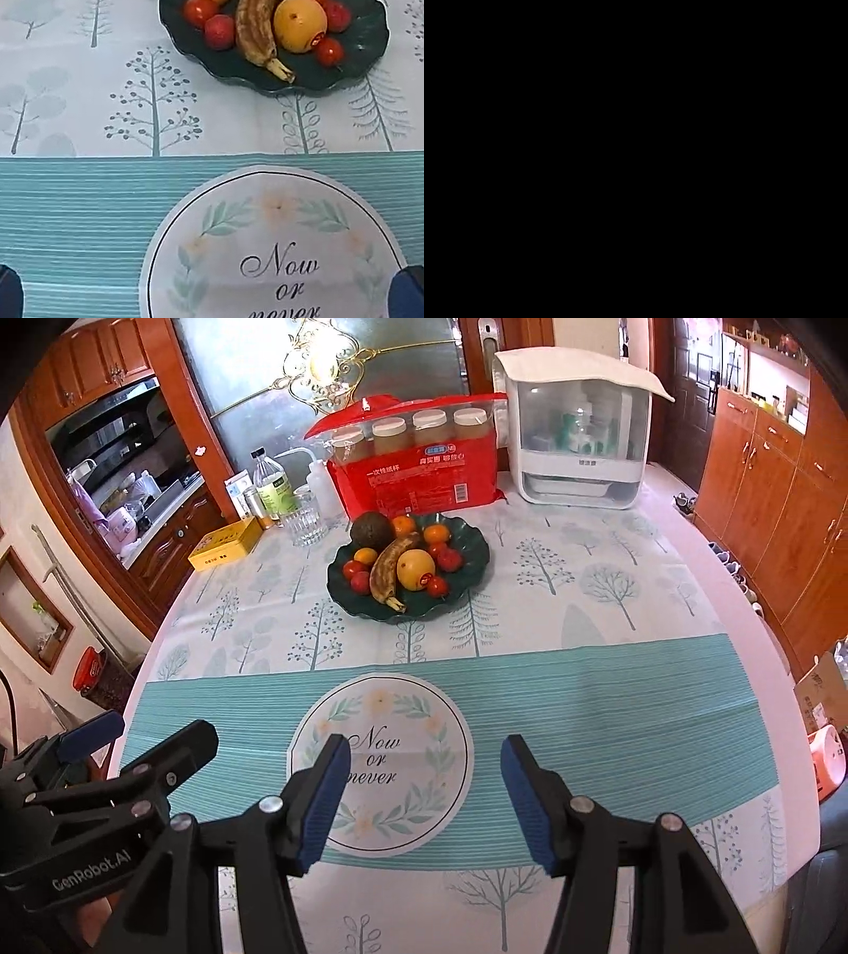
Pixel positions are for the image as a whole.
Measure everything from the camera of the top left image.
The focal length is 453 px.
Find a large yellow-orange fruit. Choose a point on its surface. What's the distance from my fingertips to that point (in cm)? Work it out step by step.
Where the fingertips would meet: at (199, 260), depth ≈ 13.1 cm
Large yellow-orange fruit: at (299, 23), depth ≈ 40.2 cm
Ahead = object depth − fingertip depth = 40.2 − 13.1 = 27.1 cm
Right of the fingertips ≈ 9.2 cm
Down from the fingertips ≈ -14.5 cm
Straight-line distance = √(ahead² + right² + down²) = √(27.1² + 9.2² + (-14.5)²) = 32.1 cm
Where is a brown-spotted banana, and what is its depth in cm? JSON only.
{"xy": [258, 17], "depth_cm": 41.7}
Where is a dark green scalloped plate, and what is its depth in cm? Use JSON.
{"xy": [364, 57], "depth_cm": 41.8}
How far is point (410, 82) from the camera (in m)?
0.43
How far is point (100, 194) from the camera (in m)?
0.35
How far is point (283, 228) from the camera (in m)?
0.34
